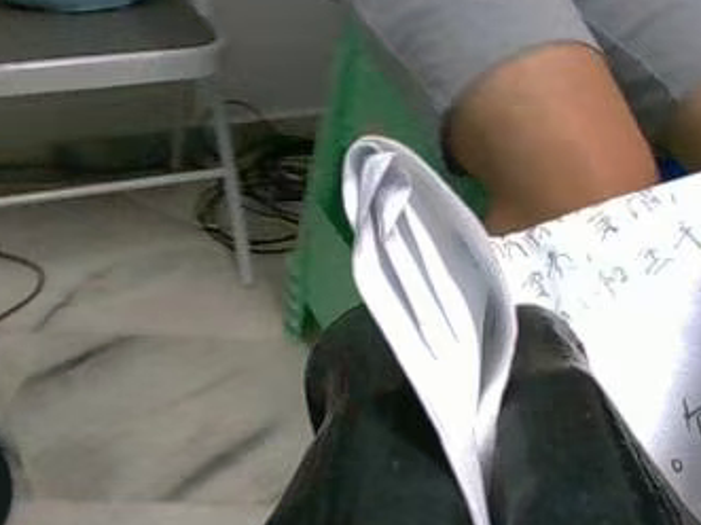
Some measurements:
Which of these is closer to the viewer: the point at (517, 373) or the point at (145, 473)? Answer in a sentence.
Comparing the point at (517, 373) and the point at (145, 473), the smaller distance from the camera belongs to the point at (517, 373).
How far into the scene is the point at (409, 360), counting from the camera? (Unit: inches) Answer in a sentence.
Along the camera's viewing axis, the point at (409, 360) is 2.6 inches out.
What depth does the camera see the point at (198, 56) at? (Unit: inches) Answer in a sentence.
From the viewpoint of this photo, the point at (198, 56) is 45.9 inches away.
